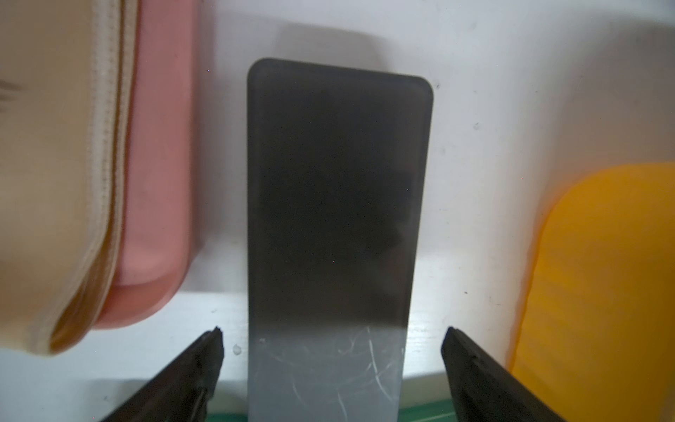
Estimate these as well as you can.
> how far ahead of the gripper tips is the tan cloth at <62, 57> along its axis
About 3.6 cm along the axis.
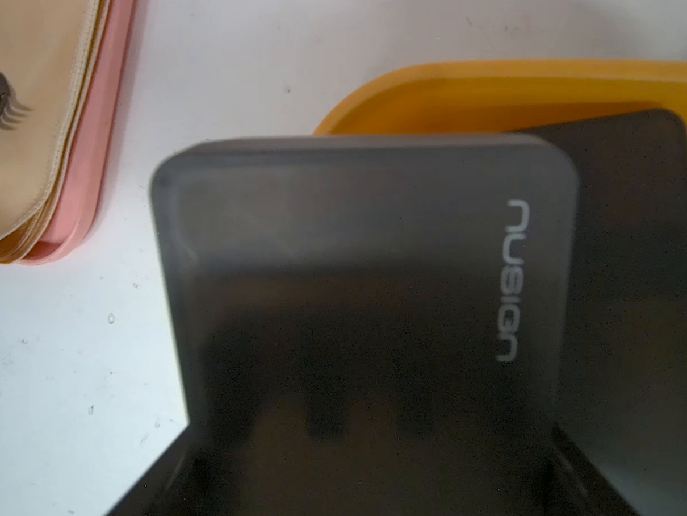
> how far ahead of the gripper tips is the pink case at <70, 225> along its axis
About 12.0 cm along the axis.
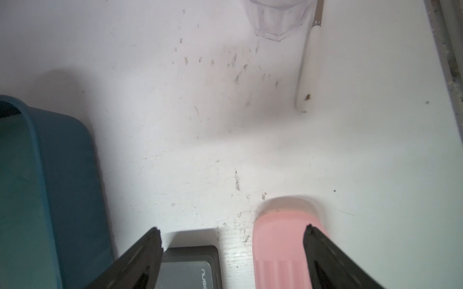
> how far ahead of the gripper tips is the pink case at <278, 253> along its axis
About 3.5 cm along the axis.
